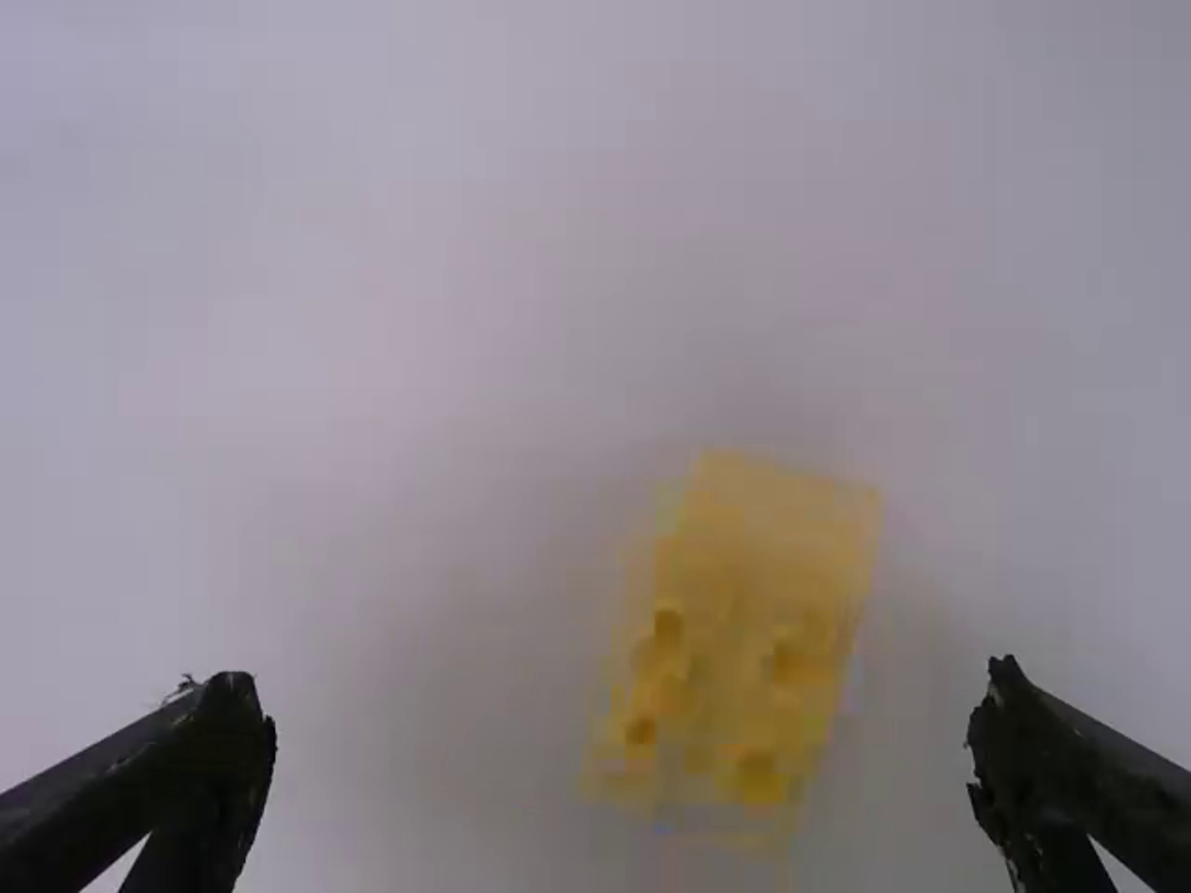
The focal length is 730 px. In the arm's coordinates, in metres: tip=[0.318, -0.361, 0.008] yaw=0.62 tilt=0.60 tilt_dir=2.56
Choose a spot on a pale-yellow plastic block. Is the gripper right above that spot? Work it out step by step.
Pale-yellow plastic block: at (750, 586)
Where the gripper would land: (664, 662)
Offset right in the picture ≈ 0.016 m
Offset up in the picture ≈ 0.013 m
Picture right, in the arm's axes = (cos(yaw), sin(yaw)) = (cos(0.62), sin(0.62)) = (0.814, 0.581)
Picture up, in the arm's axes = (-sin(yaw), cos(yaw)) = (-0.581, 0.814)
Move = offset right × picture right + offset up × picture up = 0.016 × (0.814, 0.581) + 0.013 × (-0.581, 0.814) = (0.005, 0.020) m
New position = tip + move = (0.318, -0.361) + (0.005, 0.020) = (0.323, -0.341) m
Length of the move = √(0.005² + 0.020²) = 0.021 m
Lined up (within 0.02 m)? 0.021 ≥ 0.02, so no
